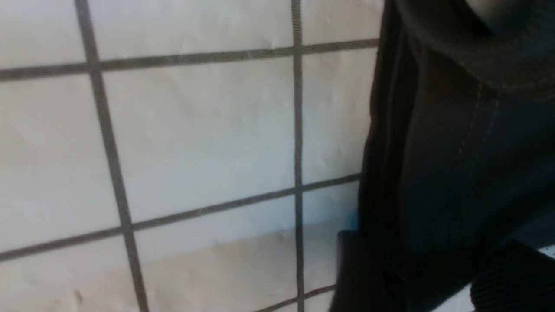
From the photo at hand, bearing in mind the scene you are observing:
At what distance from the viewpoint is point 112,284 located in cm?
10.2

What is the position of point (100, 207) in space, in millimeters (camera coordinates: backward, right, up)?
(-94, -42, -11)

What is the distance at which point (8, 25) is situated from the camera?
7.5cm

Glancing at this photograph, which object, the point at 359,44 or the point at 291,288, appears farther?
the point at 291,288

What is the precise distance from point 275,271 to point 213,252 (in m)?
0.023

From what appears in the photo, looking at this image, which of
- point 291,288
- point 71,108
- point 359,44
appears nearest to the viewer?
point 71,108

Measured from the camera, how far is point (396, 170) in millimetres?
113

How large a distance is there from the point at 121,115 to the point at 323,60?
5.2 cm

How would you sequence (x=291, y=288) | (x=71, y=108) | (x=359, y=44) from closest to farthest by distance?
(x=71, y=108) → (x=359, y=44) → (x=291, y=288)

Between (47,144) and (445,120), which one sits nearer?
(47,144)

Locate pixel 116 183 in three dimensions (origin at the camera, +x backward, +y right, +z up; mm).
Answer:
(-93, -38, -5)

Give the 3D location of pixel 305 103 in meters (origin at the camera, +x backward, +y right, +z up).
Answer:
(-0.105, 0.007, 0.015)

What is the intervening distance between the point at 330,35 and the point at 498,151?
0.061m

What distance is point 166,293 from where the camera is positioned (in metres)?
0.109

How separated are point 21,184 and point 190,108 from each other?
0.131 ft

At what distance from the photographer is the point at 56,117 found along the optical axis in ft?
0.274

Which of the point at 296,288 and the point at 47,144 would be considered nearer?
the point at 47,144

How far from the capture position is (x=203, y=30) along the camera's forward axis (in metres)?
0.089

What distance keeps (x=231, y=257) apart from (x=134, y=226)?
29 millimetres

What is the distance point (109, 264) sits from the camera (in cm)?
10.0

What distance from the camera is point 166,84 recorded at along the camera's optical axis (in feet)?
0.295

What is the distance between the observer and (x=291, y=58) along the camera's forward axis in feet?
0.325

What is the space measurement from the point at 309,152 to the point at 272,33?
34 millimetres
